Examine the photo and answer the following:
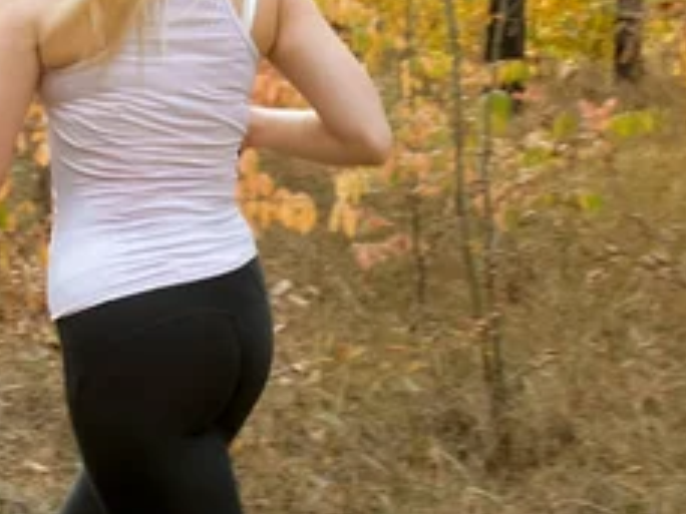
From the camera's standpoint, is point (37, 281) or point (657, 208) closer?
point (37, 281)

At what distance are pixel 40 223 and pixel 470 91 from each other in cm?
179

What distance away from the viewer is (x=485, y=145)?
178 inches

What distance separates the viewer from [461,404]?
4753mm

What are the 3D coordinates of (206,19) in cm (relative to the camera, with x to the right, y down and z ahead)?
(-18, -32, 188)

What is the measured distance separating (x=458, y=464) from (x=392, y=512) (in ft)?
1.15

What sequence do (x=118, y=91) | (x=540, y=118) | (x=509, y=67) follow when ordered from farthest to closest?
(x=540, y=118) → (x=509, y=67) → (x=118, y=91)

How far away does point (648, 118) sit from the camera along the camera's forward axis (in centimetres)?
421

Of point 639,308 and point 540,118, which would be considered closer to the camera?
point 639,308

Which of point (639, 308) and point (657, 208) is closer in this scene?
point (639, 308)

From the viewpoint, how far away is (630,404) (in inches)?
189

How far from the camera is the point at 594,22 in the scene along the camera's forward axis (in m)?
11.6

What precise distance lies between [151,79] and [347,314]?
3.88m

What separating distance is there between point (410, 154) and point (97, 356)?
320cm

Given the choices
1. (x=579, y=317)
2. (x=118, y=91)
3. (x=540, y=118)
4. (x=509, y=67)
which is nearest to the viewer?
(x=118, y=91)

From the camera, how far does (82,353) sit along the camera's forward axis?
6.14 ft

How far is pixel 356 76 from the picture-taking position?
210 cm

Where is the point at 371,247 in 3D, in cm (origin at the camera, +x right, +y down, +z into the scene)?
(10, -3, 507)

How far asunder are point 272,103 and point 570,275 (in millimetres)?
2097

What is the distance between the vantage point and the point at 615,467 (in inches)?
175

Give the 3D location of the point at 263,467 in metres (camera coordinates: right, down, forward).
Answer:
(-0.25, 0.65, 4.41)

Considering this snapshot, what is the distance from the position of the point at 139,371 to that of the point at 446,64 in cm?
381

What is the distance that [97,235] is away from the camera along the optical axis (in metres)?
1.87
